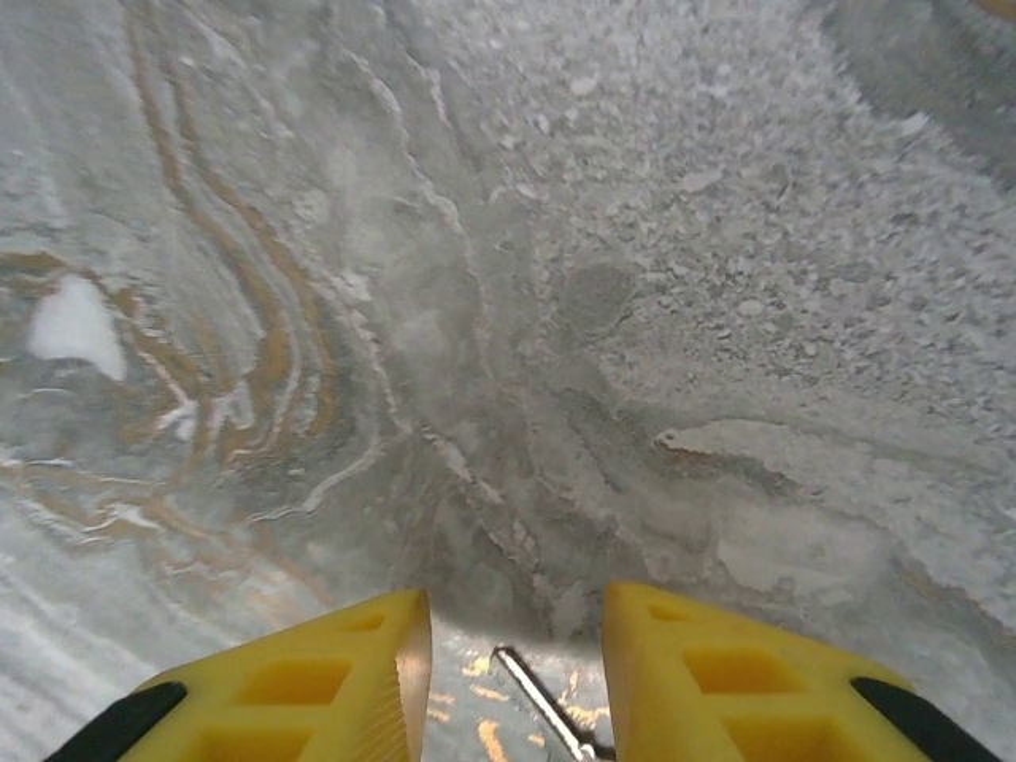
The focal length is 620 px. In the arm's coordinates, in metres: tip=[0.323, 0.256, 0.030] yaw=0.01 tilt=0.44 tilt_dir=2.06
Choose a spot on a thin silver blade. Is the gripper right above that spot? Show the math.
Thin silver blade: pixel (534, 689)
Spot straight below the gripper: (531, 587)
Gap right in the picture ≈ 0.000 m
Gap up in the picture ≈ -0.018 m
Picture right, in the arm's axes = (cos(yaw), sin(yaw)) = (cos(0.01), sin(0.01)) = (1.000, 0.010)
Picture up, in the arm's axes = (-sin(yaw), cos(yaw)) = (-0.010, 1.000)
Move = gap right × picture right + gap up × picture up = 0.000 × (1.000, 0.010) + (-0.018) × (-0.010, 1.000) = (0.000, -0.018) m
New position = tip + move = (0.323, 0.256) + (0.000, -0.018) = (0.323, 0.238) m
Length of the move = √(0.000² + (-0.018)²) = 0.018 m
Lined up (within 0.02 m)? 0.018 < 0.02, so yes
